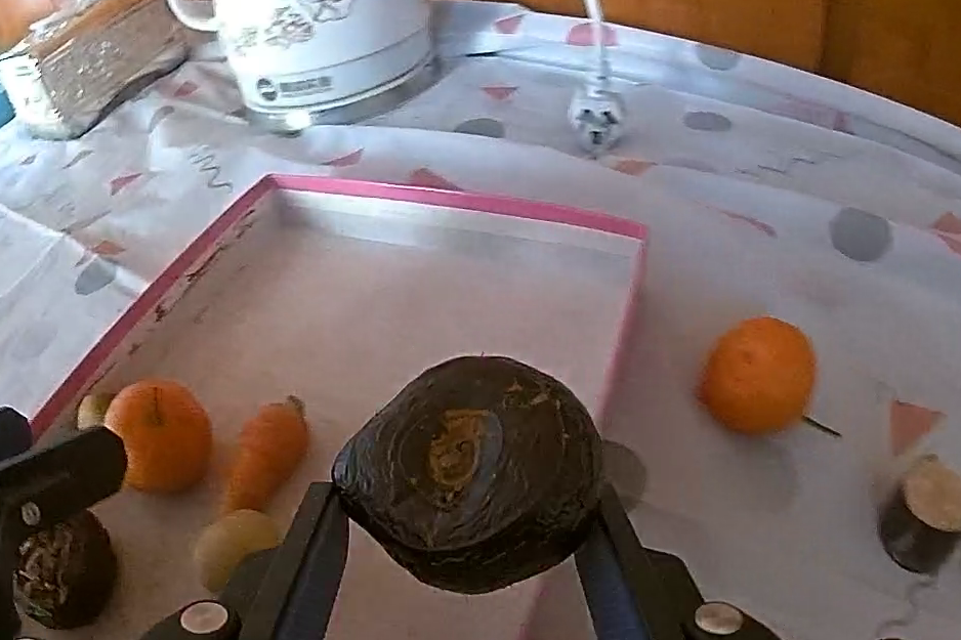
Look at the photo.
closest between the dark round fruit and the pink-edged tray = dark round fruit
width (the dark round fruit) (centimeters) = 4.4
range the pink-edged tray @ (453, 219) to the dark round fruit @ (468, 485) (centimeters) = 18.3
